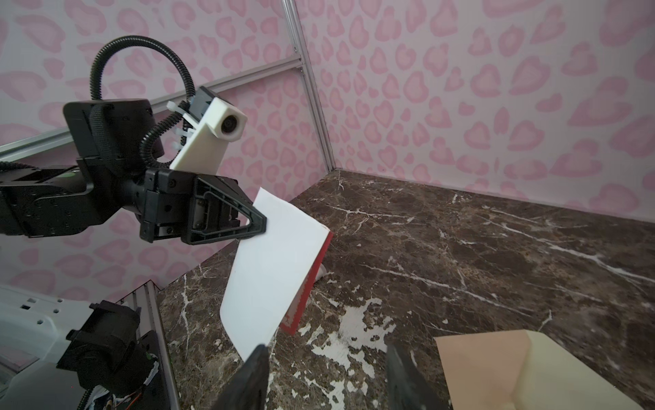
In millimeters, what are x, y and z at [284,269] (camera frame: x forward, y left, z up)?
(202, 37, -52)

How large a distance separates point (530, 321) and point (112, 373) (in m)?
0.619

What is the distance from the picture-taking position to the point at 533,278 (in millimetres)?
366

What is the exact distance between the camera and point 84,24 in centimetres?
49.7

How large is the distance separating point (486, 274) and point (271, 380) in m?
0.390

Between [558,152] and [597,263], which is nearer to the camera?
[597,263]

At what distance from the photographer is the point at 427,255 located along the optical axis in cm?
46.2

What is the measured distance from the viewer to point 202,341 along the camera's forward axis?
0.445m

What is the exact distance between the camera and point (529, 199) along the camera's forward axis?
529 mm

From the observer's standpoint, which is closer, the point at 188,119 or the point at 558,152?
the point at 188,119

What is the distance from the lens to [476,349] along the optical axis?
0.307 metres

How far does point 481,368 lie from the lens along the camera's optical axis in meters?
0.286

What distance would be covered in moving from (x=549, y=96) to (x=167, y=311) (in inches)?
35.73

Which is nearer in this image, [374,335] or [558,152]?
[374,335]

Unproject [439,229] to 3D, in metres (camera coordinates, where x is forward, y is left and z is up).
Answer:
(0.511, -0.253, -0.050)

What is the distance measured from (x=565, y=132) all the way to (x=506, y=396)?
455mm

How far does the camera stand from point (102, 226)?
576mm

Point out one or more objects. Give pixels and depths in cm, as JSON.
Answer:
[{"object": "envelope", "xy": [496, 372], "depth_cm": 27.7}, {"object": "letter", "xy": [270, 270], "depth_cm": 20.9}]
